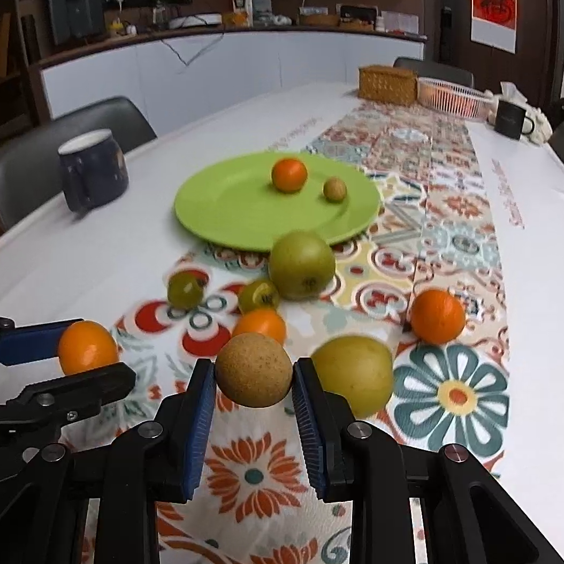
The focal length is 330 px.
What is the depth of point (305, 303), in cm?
24.3
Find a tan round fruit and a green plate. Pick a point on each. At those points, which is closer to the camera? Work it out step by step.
Tan round fruit: pixel (253, 368), depth ~ 10.9 cm
Green plate: pixel (229, 204), depth ~ 35.2 cm
Compare the depths: 10.9 < 35.2
Answer: tan round fruit
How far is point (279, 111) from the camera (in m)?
0.69
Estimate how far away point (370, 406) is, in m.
0.15
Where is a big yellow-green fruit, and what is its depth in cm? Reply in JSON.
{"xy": [354, 365], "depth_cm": 15.4}
